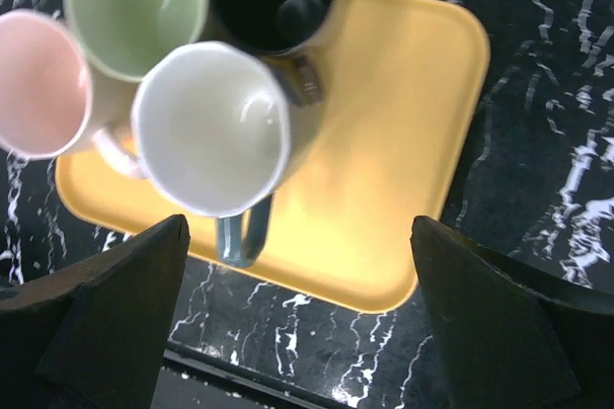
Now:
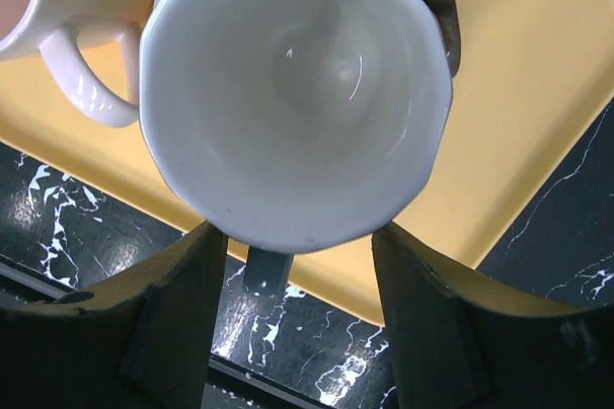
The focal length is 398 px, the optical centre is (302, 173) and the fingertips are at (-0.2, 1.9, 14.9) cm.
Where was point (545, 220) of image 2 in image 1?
[481, 195]
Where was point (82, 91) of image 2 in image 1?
[120, 162]
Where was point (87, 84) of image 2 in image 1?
[122, 156]
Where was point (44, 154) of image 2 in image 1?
[110, 222]
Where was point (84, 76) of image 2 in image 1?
[119, 151]
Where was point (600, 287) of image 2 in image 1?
[549, 245]
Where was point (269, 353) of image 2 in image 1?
[294, 362]
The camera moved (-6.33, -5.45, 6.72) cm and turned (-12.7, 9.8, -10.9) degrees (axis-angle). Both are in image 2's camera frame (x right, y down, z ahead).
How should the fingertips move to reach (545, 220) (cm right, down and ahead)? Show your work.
Match in image 1: (481, 195)
Lens distortion: small
Corrected for the turn = (481, 195) rotated by (12.7, -9.8, 10.9) degrees = (406, 133)
Parallax in x = 406 − 545 = -139 px
Pixels from centre = 406 − 302 = 104 px
Depth = (focal length × move right − pixels from centre × move ahead) ÷ parallax = (398 × (-6.33) − 104 × 6.72) ÷ (-139) = (-2519.34 − 698.88) ÷ (-139) = -3218.22 ÷ (-139) = 23.2 cm
Right of the camera = (x − centre x) × depth ÷ focal length = (545 − 302) × 23.2 ÷ 398 = 14.2 cm
Down from the camera = (y − centre y) × depth ÷ focal length = (220 − 173) × 23.2 ÷ 398 = 2.7 cm
Offset = (right, down, depth) − fingertips = (14.2, 2.7, 23.2) − (-0.2, 1.9, 14.9) = (14.4, 0.8, 8.3) cm
Between the fingers? no
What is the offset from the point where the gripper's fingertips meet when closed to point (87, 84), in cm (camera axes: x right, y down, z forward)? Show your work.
Match in image 1: (122, 156)
Lens distortion: small
Corrected for the turn = (122, 156) rotated by (12.7, -9.8, 10.9) degrees = (38, 12)
Parallax in y = 12 − 84 = -72 px
Pixels from centre = 12 − 173 = -161 px
Depth = (focal length × move down − pixels from centre × move ahead) ÷ parallax = (398 × (-5.45) − (-161) × 6.72) ÷ (-72) = (-2169.1 − (-1081.92)) ÷ (-72) = -1087.18 ÷ (-72) = 15.1 cm
Right of the camera = (x − centre x) × depth ÷ focal length = (87 − 302) × 15.1 ÷ 398 = -8.2 cm
Down from the camera = (y − centre y) × depth ÷ focal length = (84 − 173) × 15.1 ÷ 398 = -3.4 cm
Offset = (right, down, depth) − fingertips = (-8.2, -3.4, 15.1) − (-0.2, 1.9, 14.9) = (-8.0, -5.3, 0.2) cm
Between the fingers? no
